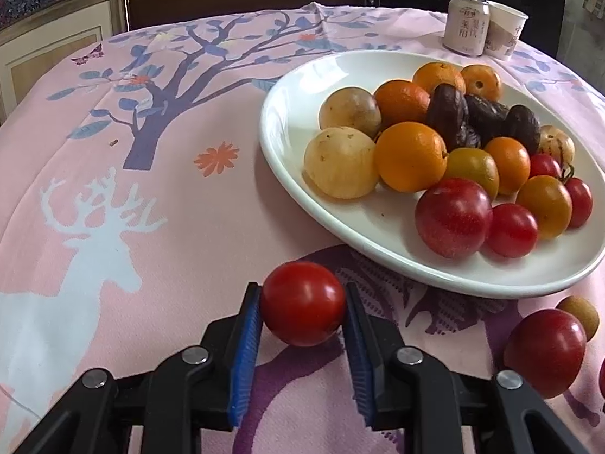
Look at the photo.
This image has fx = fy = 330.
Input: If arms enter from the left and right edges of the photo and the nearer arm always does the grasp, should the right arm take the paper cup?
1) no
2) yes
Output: 2
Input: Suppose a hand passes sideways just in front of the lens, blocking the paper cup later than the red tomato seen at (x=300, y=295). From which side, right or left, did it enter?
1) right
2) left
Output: 2
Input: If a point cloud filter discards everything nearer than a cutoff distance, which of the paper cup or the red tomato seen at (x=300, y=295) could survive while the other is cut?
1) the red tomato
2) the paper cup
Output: 2
